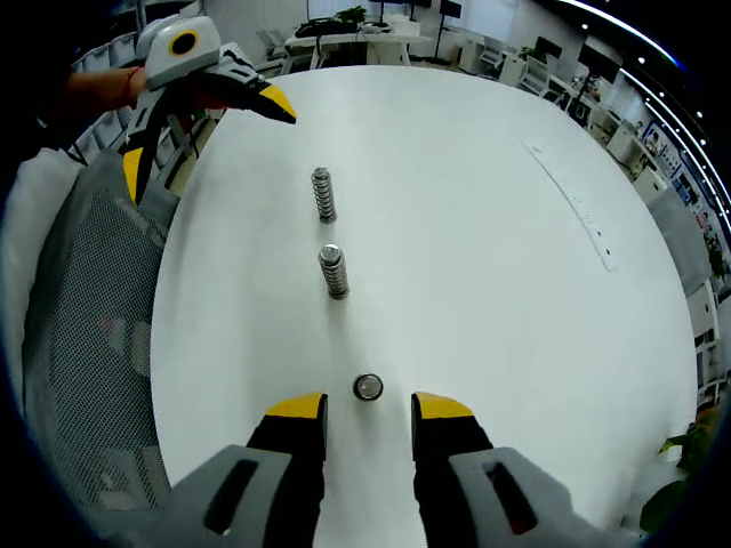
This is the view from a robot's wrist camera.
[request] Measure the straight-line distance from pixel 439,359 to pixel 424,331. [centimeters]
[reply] They're about 2.5 cm apart.
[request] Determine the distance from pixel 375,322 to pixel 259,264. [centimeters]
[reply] Around 11.7 cm.
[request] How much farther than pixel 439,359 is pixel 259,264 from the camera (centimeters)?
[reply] Close to 3.1 cm.
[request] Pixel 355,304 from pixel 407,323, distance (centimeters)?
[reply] About 4.3 cm.
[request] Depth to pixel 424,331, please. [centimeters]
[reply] Somewhere near 18.3 cm.
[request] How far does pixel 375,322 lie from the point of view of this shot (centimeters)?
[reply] It's 18.5 cm away.
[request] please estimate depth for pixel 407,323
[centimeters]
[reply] Roughly 18.5 cm from the viewpoint.
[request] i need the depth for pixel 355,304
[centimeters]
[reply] 19.1 cm.
